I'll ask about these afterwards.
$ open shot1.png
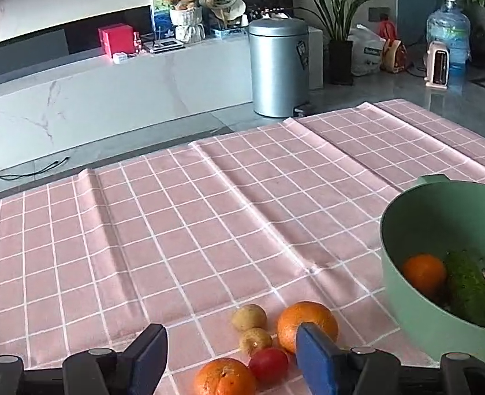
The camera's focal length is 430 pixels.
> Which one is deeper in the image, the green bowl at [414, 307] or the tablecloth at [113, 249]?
tablecloth
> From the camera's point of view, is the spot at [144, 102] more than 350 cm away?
no
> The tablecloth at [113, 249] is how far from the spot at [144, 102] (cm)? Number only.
142.3
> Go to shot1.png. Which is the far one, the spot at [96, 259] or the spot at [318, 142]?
spot at [318, 142]
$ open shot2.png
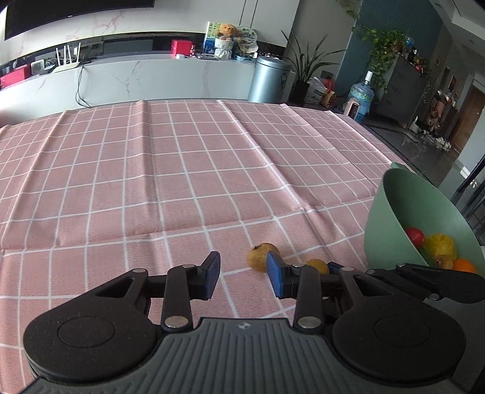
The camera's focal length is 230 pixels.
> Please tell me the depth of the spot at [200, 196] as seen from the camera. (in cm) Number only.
24.6
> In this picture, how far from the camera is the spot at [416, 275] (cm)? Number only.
12.1
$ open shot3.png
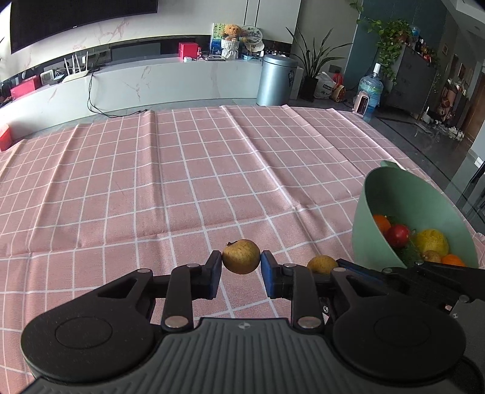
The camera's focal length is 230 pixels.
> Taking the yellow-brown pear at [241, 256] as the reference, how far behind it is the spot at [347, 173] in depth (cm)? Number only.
23.4
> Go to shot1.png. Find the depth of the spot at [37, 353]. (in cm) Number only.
33.6
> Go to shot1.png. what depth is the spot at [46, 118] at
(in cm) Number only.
160.8
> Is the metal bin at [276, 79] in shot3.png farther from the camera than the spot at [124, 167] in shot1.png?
yes
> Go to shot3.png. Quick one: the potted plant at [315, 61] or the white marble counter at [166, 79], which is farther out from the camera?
potted plant
